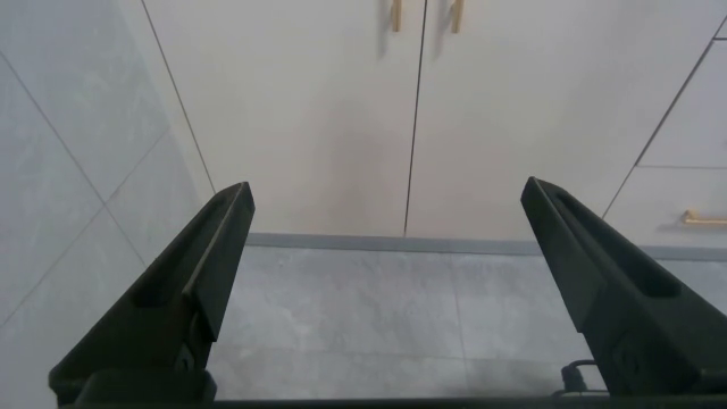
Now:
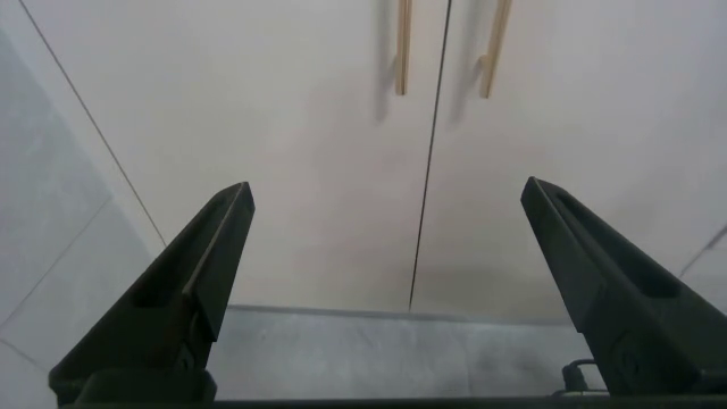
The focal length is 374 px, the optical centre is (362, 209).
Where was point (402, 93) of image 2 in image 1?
[397, 30]
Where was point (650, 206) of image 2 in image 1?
[585, 128]
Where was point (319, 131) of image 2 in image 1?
[336, 65]
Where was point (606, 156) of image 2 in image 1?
[547, 84]
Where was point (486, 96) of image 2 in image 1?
[456, 31]
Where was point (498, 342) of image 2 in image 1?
[479, 269]
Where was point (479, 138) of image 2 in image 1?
[454, 69]
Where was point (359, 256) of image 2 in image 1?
[364, 178]
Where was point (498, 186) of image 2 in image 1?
[469, 111]
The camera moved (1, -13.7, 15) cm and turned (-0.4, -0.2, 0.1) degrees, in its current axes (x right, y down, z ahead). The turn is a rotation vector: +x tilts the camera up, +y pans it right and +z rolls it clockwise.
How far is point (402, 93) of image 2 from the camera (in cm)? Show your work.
In image 1: (397, 30)
Lens distortion: small
Corrected for the turn = (397, 30) rotated by (0.4, 0.2, -0.1) degrees = (398, 27)
Disparity in y = 27 - 93 = -66 px
Pixels from centre = 27 - 209 = -182 px
Depth = (focal length × move down - pixels from centre × move ahead) / disparity = (374 × (-13.7) - (-182) × 15) / (-66) = (-5123.8 - (-2730)) / (-66) = -2393.8 / (-66) = 36.3 cm
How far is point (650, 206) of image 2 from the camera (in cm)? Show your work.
In image 1: (585, 128)
Lens distortion: small
Corrected for the turn = (585, 128) rotated by (0.4, 0.2, -0.1) degrees = (587, 125)
Disparity in y = 125 - 206 = -81 px
Pixels from centre = 125 - 209 = -84 px
Depth = (focal length × move down - pixels from centre × move ahead) / disparity = (374 × (-13.7) - (-84) × 15) / (-81) = (-5123.8 - (-1260)) / (-81) = -3863.8 / (-81) = 47.7 cm
